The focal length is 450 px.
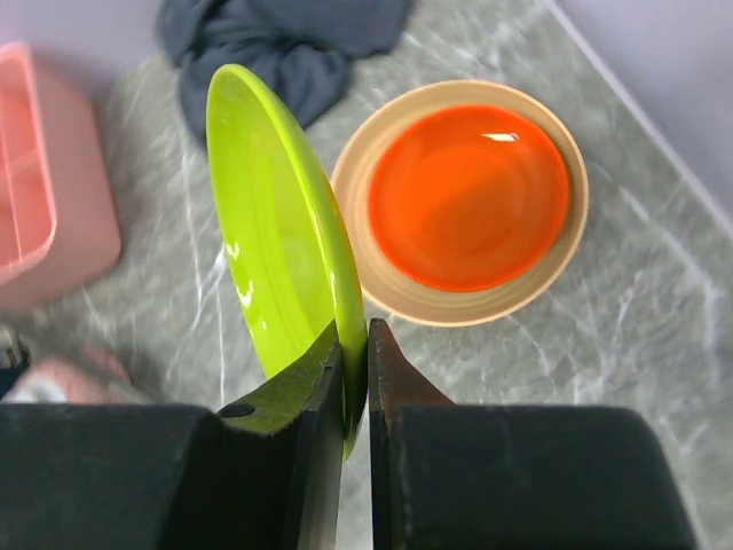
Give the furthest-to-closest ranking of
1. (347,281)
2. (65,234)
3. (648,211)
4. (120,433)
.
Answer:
(65,234)
(648,211)
(347,281)
(120,433)

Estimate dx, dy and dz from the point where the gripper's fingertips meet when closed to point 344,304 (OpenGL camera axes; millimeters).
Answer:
(-3, 10, 32)

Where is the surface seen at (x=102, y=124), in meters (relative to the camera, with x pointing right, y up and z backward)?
(-0.310, 0.169, -0.508)

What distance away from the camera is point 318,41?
412 mm

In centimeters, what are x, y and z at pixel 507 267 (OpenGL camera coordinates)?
(9.6, 0.4, -32.6)

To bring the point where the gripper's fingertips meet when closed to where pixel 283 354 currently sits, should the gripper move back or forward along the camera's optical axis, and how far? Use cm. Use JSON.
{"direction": "forward", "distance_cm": 7.4}

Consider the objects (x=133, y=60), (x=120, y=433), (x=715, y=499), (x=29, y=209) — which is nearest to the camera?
(x=120, y=433)

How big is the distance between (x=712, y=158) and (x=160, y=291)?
19.00 inches

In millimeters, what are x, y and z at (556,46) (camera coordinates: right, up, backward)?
(154, 192, -379)

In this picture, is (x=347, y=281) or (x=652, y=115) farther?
(x=652, y=115)

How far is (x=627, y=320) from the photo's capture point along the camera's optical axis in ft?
1.06

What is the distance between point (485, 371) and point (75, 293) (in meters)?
0.42

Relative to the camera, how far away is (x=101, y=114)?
0.51 m

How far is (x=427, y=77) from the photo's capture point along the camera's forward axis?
0.41m

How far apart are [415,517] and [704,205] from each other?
1.264 ft

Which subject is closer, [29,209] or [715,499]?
[715,499]

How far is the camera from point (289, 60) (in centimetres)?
41.3

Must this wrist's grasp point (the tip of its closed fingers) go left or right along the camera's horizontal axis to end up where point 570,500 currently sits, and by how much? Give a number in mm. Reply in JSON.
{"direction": "right", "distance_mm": 18}

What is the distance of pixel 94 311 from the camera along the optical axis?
1.505 ft

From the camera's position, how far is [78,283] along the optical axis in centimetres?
46.1

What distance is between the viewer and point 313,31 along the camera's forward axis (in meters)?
0.41

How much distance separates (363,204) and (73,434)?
0.35 metres

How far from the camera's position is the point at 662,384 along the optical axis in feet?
1.02

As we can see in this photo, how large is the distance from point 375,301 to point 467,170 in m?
0.13

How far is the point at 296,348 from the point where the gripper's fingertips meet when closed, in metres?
0.08

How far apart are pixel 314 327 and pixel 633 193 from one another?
275 mm

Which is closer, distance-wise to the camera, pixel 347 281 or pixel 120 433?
pixel 120 433
